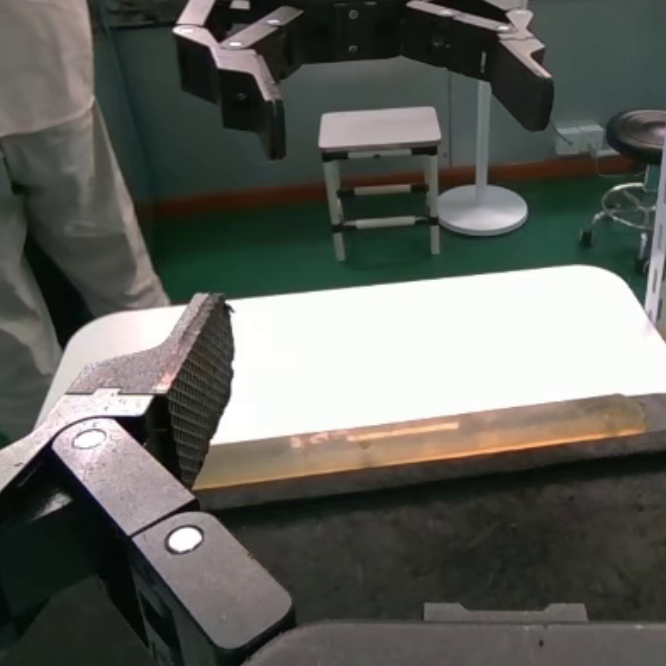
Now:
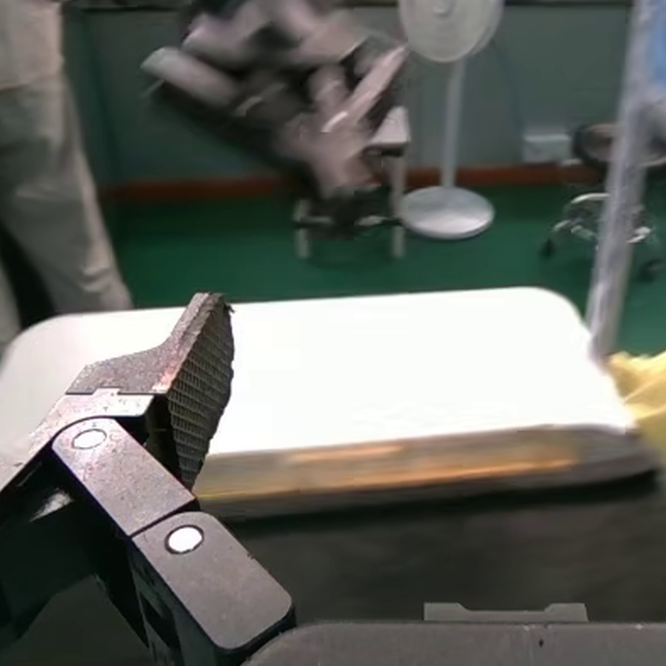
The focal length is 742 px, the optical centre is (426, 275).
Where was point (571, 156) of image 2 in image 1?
[606, 147]
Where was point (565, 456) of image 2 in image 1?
[635, 425]
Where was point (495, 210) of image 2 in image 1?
[530, 206]
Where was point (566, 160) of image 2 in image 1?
[601, 151]
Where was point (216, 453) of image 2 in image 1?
[276, 437]
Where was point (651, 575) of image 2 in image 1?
out of view
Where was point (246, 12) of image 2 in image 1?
out of view
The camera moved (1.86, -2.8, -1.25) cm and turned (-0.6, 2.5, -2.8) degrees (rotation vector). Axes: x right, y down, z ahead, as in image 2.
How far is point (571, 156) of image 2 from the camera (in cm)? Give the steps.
Same point in image 1: (606, 147)
Lens distortion: small
Corrected for the turn = (606, 147) rotated by (0.6, -2.5, 2.8) degrees = (579, 148)
Parallax in x = 579 - 571 = 8 px, too small to triangulate
Depth: about 275.7 cm
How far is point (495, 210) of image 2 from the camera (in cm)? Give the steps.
Same point in image 1: (530, 206)
Lens distortion: small
Corrected for the turn = (530, 206) rotated by (0.6, -2.5, 2.8) degrees = (501, 203)
Parallax in y = 203 - 210 = -7 px, too small to triangulate
Depth: about 266.2 cm
